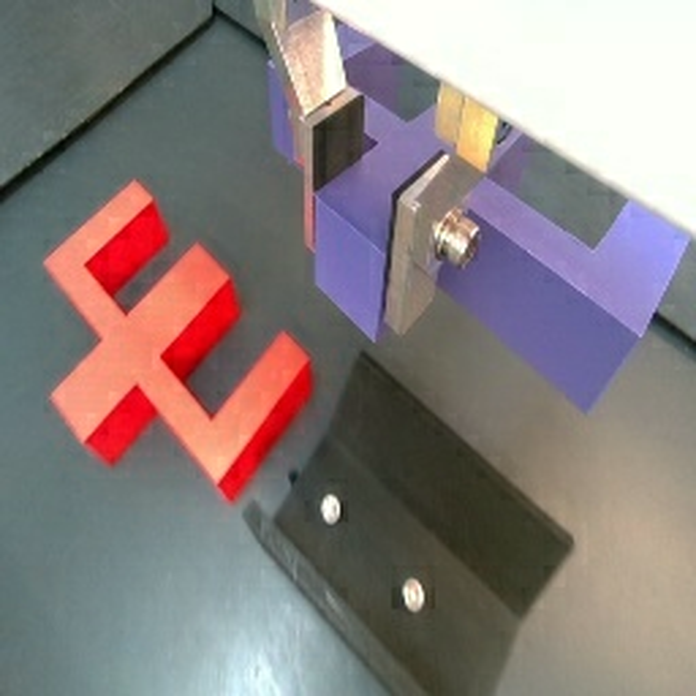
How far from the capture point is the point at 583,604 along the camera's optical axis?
213mm

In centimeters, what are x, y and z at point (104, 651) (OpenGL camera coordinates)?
(-11.4, -10.9, -20.4)

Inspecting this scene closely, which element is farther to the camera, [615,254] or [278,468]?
[278,468]

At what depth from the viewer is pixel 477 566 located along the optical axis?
0.691 feet

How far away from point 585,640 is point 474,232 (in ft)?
0.590

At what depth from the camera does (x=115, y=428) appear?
0.226 meters

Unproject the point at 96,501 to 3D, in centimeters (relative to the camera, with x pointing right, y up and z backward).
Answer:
(-13.2, -6.2, -23.0)

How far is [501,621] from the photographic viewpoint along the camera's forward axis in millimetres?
204

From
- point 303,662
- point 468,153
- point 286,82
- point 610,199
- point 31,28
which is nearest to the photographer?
point 468,153

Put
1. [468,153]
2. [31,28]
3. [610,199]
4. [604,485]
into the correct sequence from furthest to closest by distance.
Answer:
[31,28], [610,199], [604,485], [468,153]

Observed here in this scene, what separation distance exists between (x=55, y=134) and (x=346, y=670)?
1.129ft

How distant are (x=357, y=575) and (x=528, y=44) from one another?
0.190 m

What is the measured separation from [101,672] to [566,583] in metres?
0.232

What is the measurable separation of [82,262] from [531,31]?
0.262m

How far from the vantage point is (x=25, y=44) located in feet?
0.999

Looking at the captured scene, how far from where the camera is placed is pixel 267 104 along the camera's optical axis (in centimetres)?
35.1

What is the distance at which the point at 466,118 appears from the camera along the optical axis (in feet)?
0.331

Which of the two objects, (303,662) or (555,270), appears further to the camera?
(303,662)

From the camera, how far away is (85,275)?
0.815 ft

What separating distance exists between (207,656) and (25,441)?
142 mm

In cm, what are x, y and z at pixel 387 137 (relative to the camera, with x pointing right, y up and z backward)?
(1.8, 6.1, -16.2)

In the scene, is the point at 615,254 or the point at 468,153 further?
the point at 615,254

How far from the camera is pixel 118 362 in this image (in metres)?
0.227
